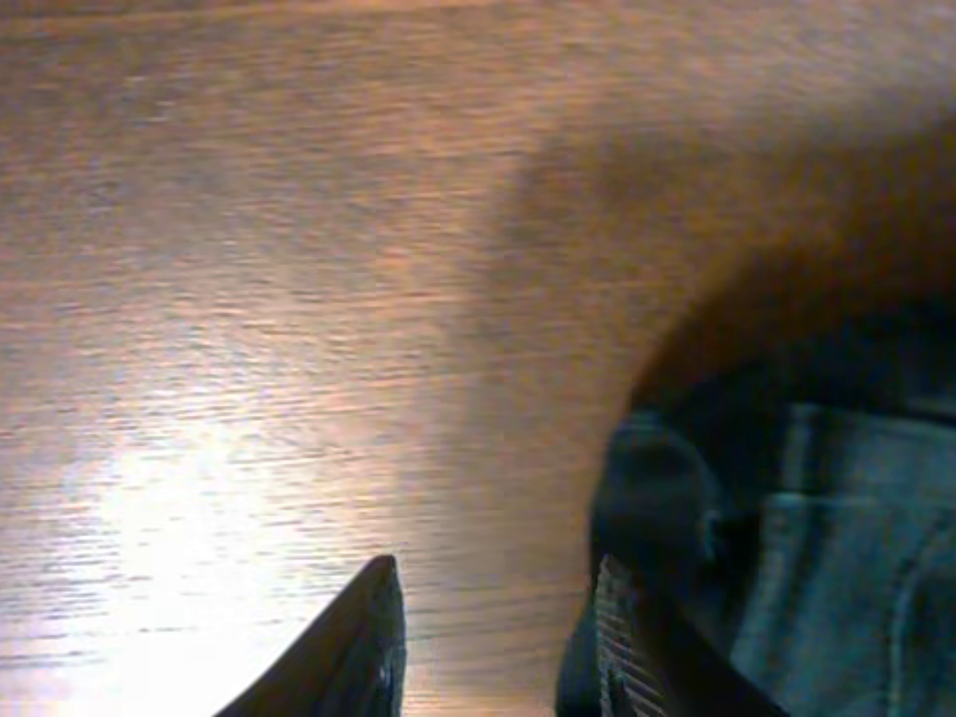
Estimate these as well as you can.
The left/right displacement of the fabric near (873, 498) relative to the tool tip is 3.2 inches right.
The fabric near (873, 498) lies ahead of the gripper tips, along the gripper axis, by 1.7 inches.
